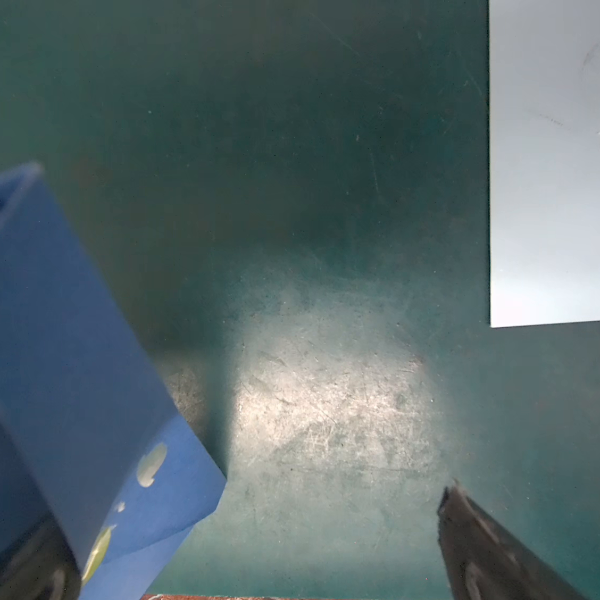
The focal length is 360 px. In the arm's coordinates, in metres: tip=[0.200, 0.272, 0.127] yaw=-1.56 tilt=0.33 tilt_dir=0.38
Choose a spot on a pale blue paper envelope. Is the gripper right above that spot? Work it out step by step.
Pale blue paper envelope: at (579, 165)
Where the gripper would land: (284, 374)
Error right in the image ≈ 0.140 m
Error up in the image ≈ 0.105 m
Image right, in the arm's axes = (cos(yaw), sin(yaw)) = (cos(-1.56), sin(-1.56)) = (0.011, -1.000)
Image up, in the arm's axes = (-sin(yaw), cos(yaw)) = (1.000, 0.011)
Move = error right * image right + error up * image up = 0.140 * (0.011, -1.000) + 0.105 * (1.000, 0.011) = (0.107, -0.139) m
New position = tip + move = (0.200, 0.272) + (0.107, -0.139) = (0.307, 0.133) m
Distance to move = sqrt(0.107^2 + (-0.139)^2) = 0.175 m
Lined up (within 0.02 m)? 0.175 >= 0.02, so no
